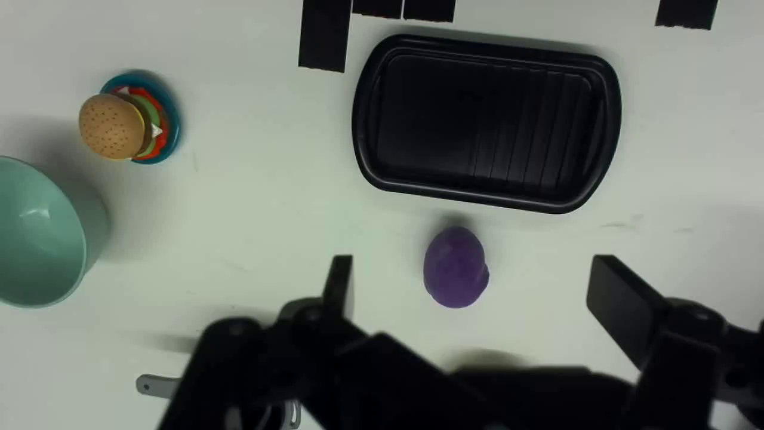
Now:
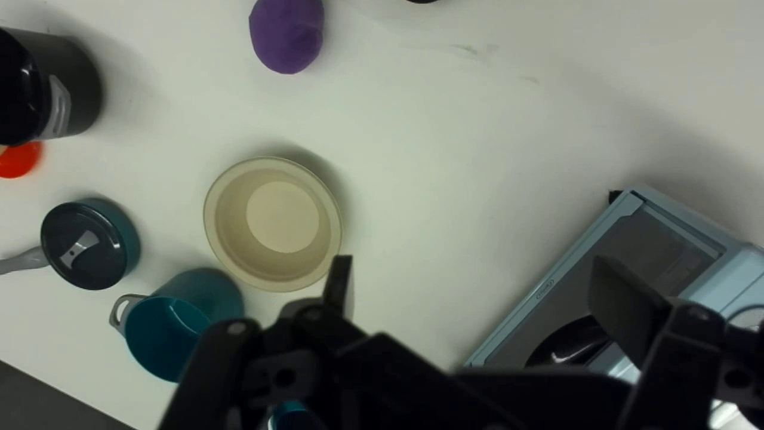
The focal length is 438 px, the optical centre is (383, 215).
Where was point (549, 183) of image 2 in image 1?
[734, 307]
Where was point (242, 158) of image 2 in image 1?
hidden
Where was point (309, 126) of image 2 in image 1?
[488, 329]
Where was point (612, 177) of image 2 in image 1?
out of view
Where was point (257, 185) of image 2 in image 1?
hidden
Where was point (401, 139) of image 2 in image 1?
[577, 314]
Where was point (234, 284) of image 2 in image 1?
out of view
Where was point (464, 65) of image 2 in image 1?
[615, 238]
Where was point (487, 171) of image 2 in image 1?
hidden
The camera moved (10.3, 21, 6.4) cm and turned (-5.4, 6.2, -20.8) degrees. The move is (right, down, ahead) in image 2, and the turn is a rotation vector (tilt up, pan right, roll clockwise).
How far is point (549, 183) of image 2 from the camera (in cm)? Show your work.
Same point in image 1: (734, 307)
Lens distortion: small
With the camera's turn undone = (734, 307) rotated by (5.4, -6.2, 20.8) degrees = (614, 359)
Shift in y = 359 - 183 = 176 px
Pixels from centre = 359 - 215 = 144 px
Depth = (focal length × move down - pixels from centre × move ahead) / shift = (438 × 21 - 144 × 6.4) / 176 = (9198 - 921.6) / 176 = 8276.4 / 176 = 47.0 cm
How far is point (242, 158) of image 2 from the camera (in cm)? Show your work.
Same point in image 1: hidden, so can't triangulate
Estimated depth ≈ 50.3 cm
